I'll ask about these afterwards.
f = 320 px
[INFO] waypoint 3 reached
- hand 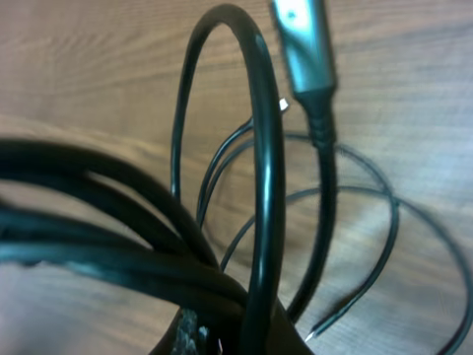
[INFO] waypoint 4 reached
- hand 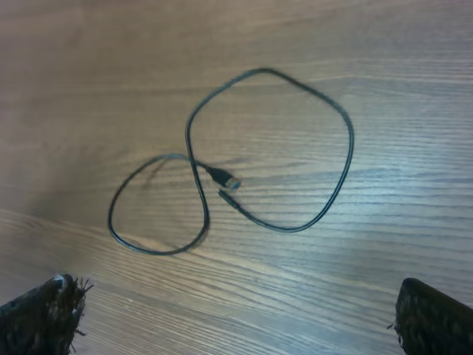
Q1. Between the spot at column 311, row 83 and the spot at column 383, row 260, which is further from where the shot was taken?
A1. The spot at column 311, row 83, by depth.

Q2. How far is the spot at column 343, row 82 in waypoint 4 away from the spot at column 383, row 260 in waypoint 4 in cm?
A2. Straight line: 20.0 centimetres.

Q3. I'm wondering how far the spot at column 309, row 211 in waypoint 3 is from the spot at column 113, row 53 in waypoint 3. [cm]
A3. I'd say 30.0 centimetres.

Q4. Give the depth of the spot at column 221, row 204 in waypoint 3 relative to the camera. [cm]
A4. Around 28.1 centimetres.

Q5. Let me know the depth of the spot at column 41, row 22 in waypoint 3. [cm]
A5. It's roughly 47.8 centimetres from the lens.

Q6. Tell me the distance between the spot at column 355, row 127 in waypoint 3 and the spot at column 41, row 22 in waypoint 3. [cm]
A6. About 49.2 centimetres.

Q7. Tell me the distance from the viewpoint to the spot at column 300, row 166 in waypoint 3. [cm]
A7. Close to 24.5 centimetres.

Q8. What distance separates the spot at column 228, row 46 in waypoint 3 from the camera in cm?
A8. Maybe 29.2 centimetres.

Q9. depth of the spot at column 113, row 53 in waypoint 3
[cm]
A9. I'd estimate 38.0 centimetres.

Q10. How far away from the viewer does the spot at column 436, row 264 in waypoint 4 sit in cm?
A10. Its depth is about 30.1 centimetres.

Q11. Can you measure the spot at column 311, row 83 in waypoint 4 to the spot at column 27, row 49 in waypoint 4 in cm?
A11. About 55.2 centimetres apart.

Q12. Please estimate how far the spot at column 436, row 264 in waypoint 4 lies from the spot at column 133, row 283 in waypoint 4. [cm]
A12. Just about 36.1 centimetres.

